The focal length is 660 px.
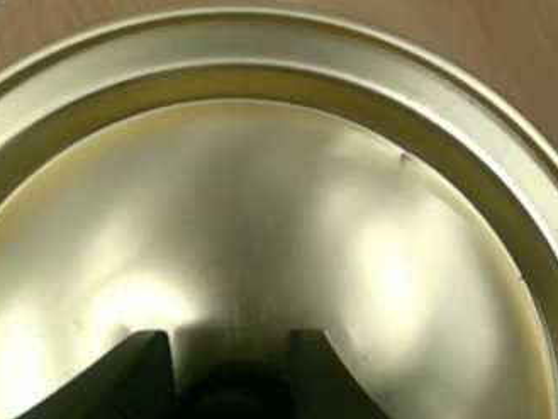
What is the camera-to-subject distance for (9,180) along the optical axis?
0.149m

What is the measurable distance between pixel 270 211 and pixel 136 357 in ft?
0.167

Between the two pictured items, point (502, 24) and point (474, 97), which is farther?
point (502, 24)

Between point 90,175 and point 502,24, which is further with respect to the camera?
point 502,24

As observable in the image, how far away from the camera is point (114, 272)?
0.149 metres

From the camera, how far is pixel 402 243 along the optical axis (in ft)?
0.484

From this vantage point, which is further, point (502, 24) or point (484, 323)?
point (502, 24)

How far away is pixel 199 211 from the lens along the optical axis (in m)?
0.149

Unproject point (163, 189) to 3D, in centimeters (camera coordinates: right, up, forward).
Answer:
(-2.6, 0.5, 15.0)

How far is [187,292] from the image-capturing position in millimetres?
147

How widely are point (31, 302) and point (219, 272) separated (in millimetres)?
42

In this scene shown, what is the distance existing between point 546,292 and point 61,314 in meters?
0.106

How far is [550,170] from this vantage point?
139 mm

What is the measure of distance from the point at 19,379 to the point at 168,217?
48 millimetres

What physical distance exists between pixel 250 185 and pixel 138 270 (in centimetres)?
3.1

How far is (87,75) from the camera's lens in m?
0.146

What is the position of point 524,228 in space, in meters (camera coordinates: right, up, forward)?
(0.053, -0.004, 0.141)

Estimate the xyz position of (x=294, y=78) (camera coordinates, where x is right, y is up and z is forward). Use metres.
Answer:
(0.004, 0.029, 0.147)

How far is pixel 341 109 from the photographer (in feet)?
0.491

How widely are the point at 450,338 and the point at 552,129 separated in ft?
0.531

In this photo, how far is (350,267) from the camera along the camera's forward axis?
147 millimetres
